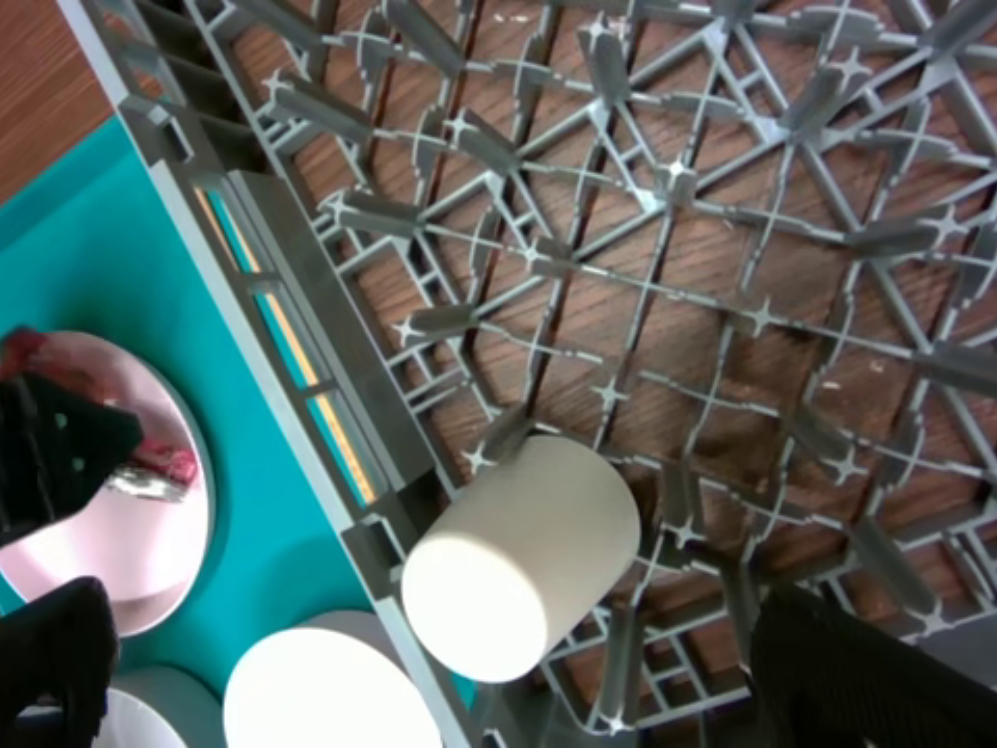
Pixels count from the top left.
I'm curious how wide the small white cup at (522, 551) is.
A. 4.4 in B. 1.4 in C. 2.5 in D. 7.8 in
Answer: C
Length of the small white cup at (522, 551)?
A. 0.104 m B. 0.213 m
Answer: A
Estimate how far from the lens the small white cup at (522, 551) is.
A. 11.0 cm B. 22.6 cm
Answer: B
